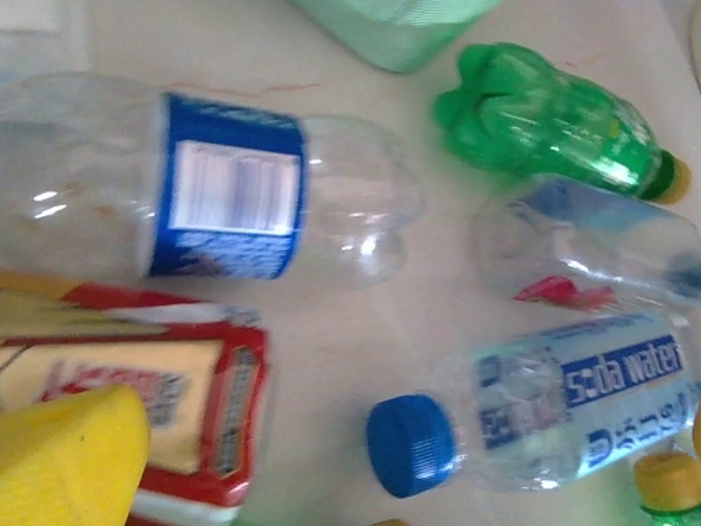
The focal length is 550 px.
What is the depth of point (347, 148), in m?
0.182
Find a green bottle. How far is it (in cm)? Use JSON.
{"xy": [519, 116], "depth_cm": 24.6}
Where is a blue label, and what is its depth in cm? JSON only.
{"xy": [232, 209], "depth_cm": 15.5}
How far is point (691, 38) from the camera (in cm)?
47.0
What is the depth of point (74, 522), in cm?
7.7
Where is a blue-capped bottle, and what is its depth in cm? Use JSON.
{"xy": [108, 179], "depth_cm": 14.0}
